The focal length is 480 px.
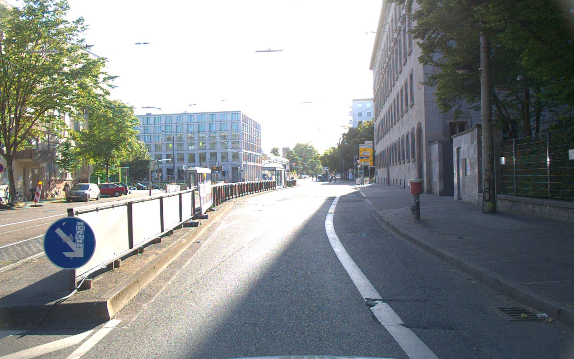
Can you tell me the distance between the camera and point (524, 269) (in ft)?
23.5

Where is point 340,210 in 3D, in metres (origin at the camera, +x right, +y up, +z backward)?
(2.06, -1.39, -20.57)

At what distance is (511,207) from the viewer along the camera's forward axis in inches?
630

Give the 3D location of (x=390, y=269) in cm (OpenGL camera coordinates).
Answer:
(164, -147, -797)

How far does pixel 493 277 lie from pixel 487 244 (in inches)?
97.6

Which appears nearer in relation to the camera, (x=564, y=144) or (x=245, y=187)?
(x=564, y=144)

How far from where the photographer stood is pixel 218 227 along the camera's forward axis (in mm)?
14658

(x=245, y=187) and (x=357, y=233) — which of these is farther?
(x=245, y=187)

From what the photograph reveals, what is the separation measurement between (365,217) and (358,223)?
2.12 meters

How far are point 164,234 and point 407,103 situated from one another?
31837mm

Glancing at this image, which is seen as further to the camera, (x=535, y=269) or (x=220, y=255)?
(x=220, y=255)

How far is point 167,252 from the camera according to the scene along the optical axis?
8.49 meters

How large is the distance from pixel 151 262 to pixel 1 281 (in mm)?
2040

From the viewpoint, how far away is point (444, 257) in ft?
30.7

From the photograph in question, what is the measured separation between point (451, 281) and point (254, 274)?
9.91 ft

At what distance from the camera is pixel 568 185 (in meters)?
13.8

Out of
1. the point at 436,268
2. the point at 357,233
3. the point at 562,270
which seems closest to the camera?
the point at 562,270

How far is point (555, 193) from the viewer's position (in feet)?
46.2

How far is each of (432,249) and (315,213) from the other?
9.23m

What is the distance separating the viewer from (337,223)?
15.6 meters

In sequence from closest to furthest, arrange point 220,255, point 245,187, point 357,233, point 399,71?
point 220,255
point 357,233
point 245,187
point 399,71

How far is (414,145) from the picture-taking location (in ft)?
120

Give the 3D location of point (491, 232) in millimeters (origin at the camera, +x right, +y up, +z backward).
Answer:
(4564, -1217, -11053)
